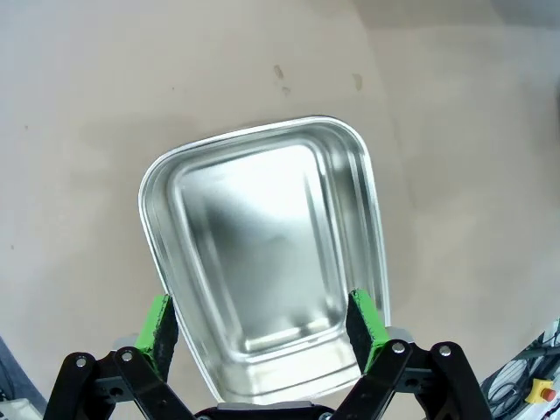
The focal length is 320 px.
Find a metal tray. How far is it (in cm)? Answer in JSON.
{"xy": [259, 216], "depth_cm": 22.5}
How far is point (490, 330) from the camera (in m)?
0.311
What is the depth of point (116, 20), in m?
0.174
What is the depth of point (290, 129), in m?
0.212
